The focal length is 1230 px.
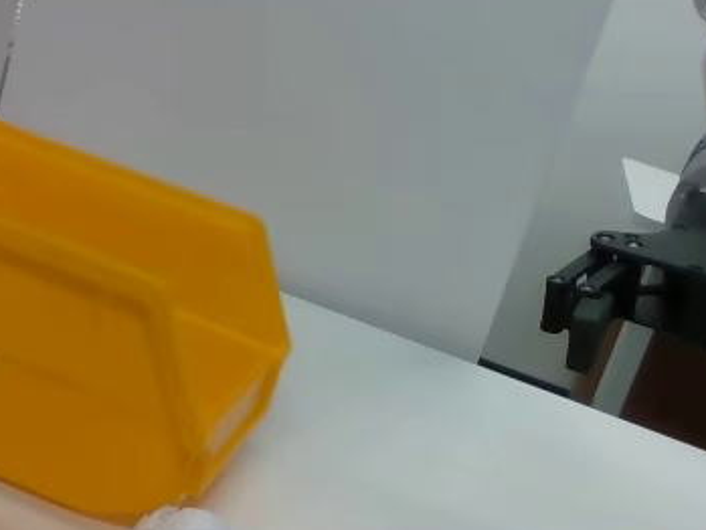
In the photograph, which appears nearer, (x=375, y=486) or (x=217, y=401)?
(x=217, y=401)

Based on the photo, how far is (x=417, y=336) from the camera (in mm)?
924

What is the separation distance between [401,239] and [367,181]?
0.050 metres

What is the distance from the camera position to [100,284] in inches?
19.42

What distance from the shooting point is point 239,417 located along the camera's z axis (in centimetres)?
58.0

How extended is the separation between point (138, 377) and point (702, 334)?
22.8 centimetres

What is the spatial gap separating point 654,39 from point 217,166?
1934mm

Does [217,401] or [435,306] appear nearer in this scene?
[217,401]

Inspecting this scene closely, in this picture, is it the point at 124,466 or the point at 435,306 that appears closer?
the point at 124,466

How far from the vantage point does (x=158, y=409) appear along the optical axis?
20.02 inches

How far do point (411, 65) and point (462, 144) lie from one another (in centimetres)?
6.7

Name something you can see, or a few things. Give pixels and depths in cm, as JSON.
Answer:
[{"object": "trash can", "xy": [31, 296], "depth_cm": 50.5}]

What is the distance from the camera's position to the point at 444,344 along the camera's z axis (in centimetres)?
92.3

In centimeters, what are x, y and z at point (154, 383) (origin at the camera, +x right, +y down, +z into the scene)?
(-8.1, 4.9, 50.4)

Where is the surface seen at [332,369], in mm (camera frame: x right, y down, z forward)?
(-13, 67, 789)

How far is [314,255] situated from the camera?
0.921m

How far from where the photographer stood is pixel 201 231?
621 millimetres

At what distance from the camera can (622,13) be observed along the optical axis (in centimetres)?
265.6
